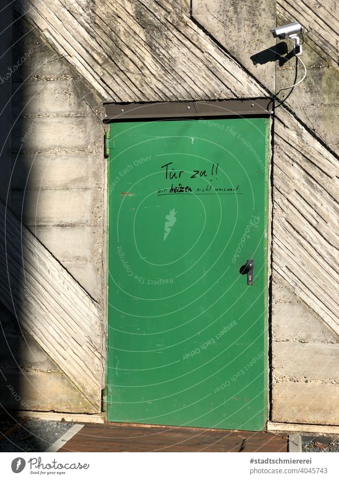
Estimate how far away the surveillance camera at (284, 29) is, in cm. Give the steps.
Edge pixels: (272, 35), (302, 27)
Actual size ~ 25.2 cm
Apparent size = sqrt((302 - 272)**2 + (35 - 27)**2) = 31 px
Focal length ~ 520 px
Distance = focal length * actual size / apparent size = 520 * 25.2 / 31 = 422.7 cm
